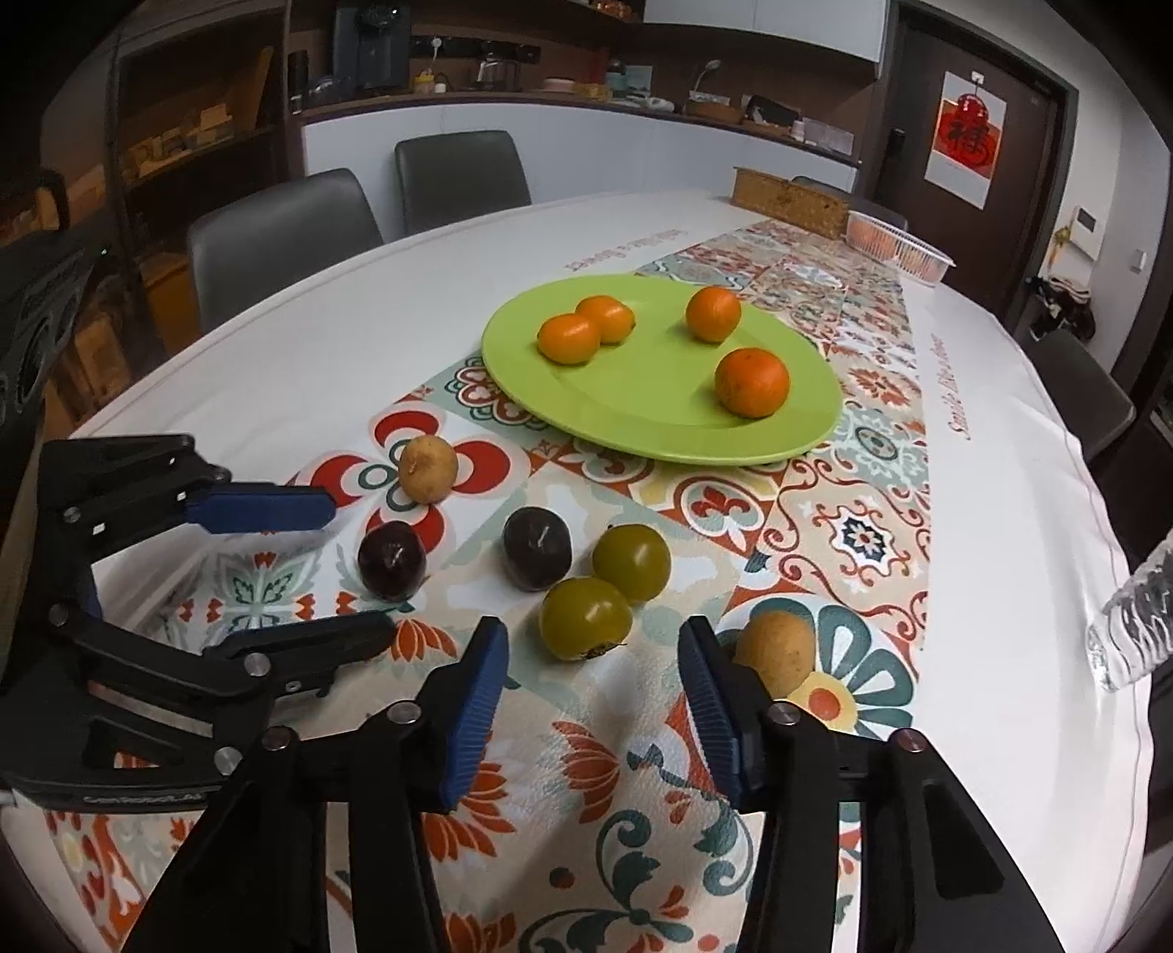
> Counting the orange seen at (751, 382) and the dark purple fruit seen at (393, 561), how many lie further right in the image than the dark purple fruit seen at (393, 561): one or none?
One
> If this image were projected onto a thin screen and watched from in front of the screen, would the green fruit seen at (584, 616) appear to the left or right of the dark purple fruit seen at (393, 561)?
Right
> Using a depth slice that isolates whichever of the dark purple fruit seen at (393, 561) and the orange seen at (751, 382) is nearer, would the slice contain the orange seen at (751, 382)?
No
